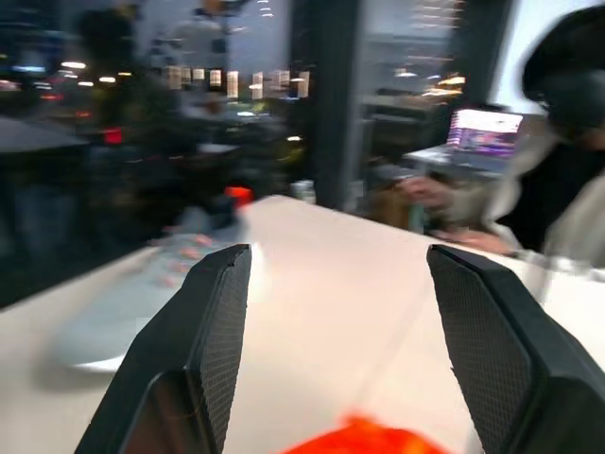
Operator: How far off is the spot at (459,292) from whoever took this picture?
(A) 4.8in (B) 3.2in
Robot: (B)
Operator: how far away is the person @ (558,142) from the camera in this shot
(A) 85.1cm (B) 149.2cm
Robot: (A)
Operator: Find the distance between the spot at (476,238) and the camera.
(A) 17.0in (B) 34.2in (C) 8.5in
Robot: (B)
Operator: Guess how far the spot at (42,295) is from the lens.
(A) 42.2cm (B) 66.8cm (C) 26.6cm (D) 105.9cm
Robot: (A)
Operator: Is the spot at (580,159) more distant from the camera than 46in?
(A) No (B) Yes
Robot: (A)
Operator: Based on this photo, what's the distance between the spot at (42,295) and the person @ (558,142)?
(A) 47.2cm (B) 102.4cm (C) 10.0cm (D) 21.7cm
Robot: (B)
